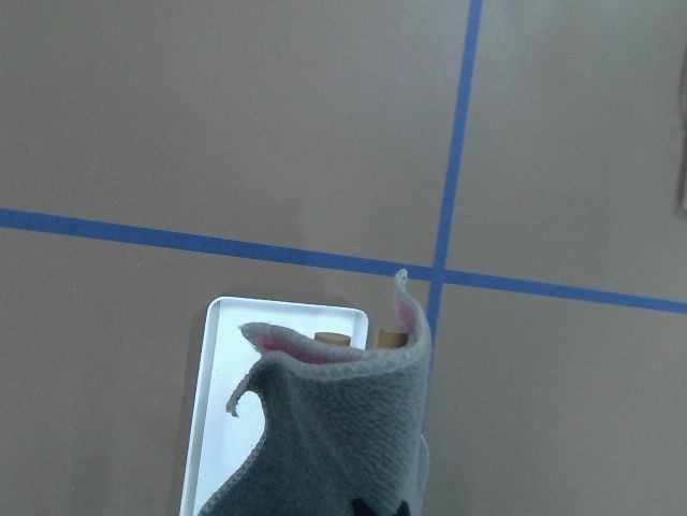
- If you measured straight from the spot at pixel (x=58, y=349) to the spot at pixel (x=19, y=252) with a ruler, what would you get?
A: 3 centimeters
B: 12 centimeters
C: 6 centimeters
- C
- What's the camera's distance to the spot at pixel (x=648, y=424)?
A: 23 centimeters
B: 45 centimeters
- B
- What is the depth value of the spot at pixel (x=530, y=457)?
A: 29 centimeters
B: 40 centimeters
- B
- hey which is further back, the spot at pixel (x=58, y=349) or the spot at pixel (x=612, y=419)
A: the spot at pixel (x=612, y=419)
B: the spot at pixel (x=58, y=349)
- A
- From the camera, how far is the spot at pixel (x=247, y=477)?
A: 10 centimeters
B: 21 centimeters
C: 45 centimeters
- B
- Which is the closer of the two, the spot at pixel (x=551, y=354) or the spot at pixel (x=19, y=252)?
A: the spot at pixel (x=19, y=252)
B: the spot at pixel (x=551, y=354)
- A
